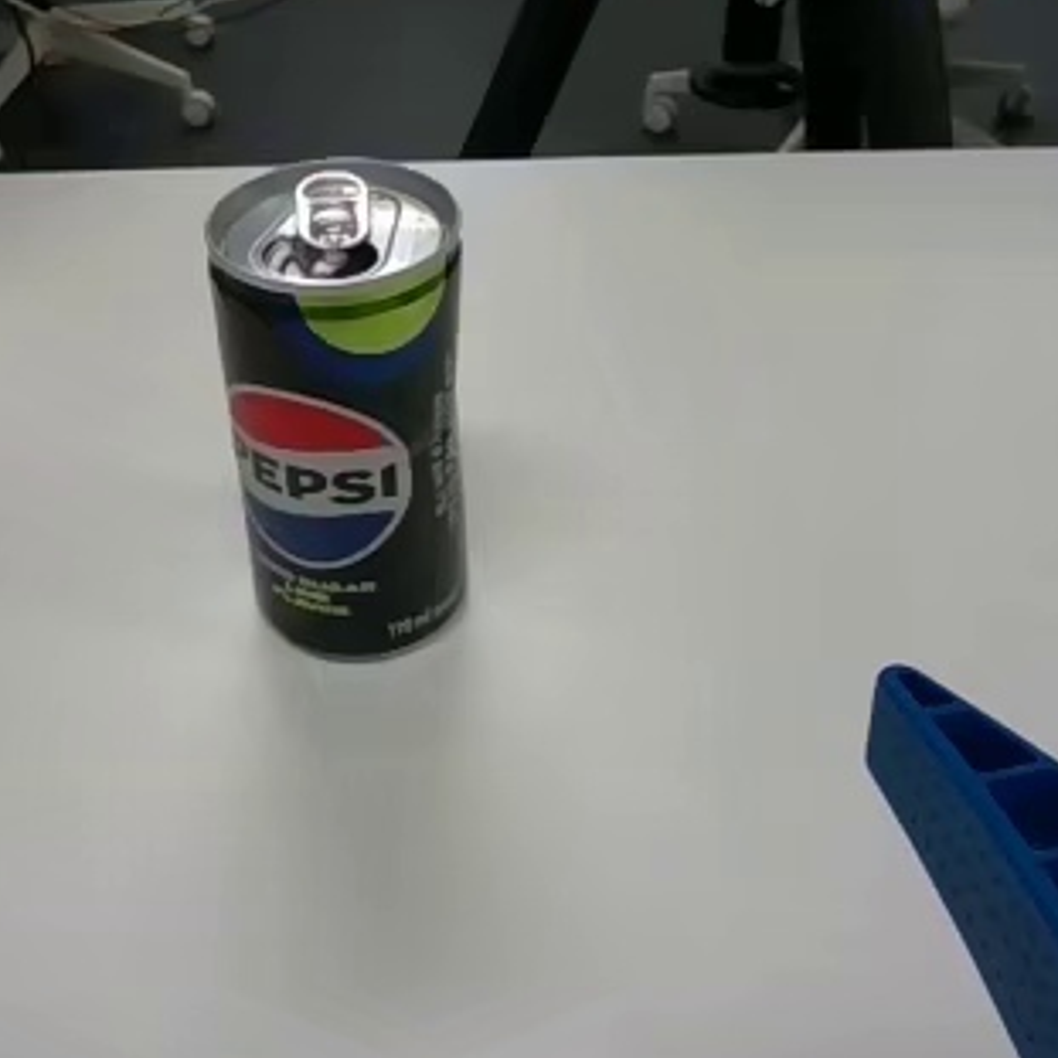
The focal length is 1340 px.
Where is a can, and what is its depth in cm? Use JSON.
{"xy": [335, 403], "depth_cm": 26.6}
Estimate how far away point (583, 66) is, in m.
2.714
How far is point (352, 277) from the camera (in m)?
0.254
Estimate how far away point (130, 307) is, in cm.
44.1
